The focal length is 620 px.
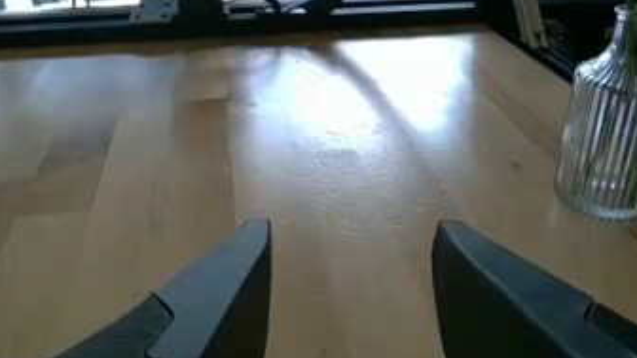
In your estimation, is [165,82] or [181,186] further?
[165,82]

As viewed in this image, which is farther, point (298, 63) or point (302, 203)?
point (298, 63)

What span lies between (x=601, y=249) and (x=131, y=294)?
27.3 centimetres

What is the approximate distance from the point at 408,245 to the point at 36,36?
1.754 feet

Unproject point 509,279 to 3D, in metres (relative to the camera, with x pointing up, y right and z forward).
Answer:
(-0.013, 0.024, 0.081)

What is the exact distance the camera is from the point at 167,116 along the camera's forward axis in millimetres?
529

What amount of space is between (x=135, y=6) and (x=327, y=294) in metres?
0.558

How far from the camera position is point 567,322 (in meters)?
0.069

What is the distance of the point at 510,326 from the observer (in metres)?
0.075

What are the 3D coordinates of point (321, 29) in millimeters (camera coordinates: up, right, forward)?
(183, 3, 740)

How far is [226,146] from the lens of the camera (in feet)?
1.575

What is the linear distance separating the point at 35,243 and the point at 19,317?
6.6 centimetres

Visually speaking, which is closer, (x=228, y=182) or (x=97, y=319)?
(x=97, y=319)

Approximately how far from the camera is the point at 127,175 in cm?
44.1

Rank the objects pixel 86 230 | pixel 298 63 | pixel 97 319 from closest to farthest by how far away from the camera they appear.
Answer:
pixel 97 319
pixel 86 230
pixel 298 63

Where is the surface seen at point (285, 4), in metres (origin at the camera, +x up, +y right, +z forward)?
(0.218, -0.042, 0.753)

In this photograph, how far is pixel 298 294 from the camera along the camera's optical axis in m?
0.335

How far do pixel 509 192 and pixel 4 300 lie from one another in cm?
31.8

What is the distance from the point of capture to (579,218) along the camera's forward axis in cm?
39.9

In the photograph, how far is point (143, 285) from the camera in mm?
339

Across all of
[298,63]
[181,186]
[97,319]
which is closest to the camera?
[97,319]

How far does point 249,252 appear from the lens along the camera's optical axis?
8.8cm

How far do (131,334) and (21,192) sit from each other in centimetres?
40.1
